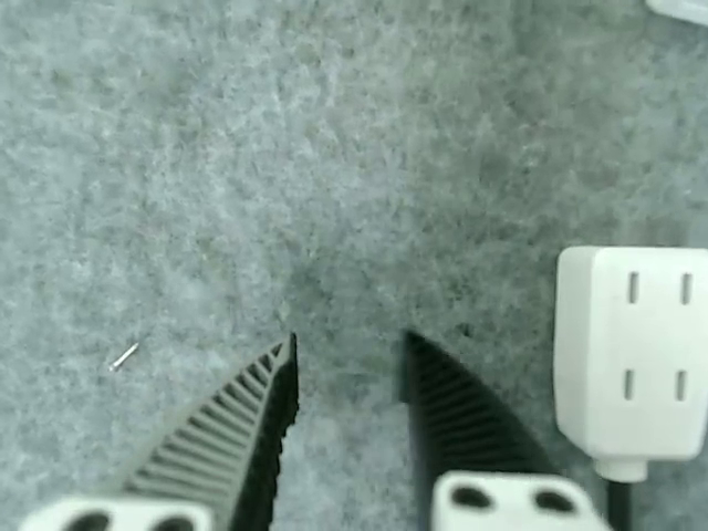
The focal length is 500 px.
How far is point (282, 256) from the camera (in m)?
0.130
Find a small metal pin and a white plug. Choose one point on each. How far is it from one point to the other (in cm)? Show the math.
Small metal pin: pixel (128, 353), depth ~ 13.0 cm
White plug: pixel (631, 356), depth ~ 11.3 cm
Gap across the image ~ 12.1 cm
Depth gap = 13.0 - 11.3 = 1.7 cm
Total distance = sqrt(gap across the image**2 + depth gap**2) = sqrt(12.1**2 + 1.7**2) = 12.2 cm
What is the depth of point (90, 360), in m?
0.131
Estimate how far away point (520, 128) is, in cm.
12.9
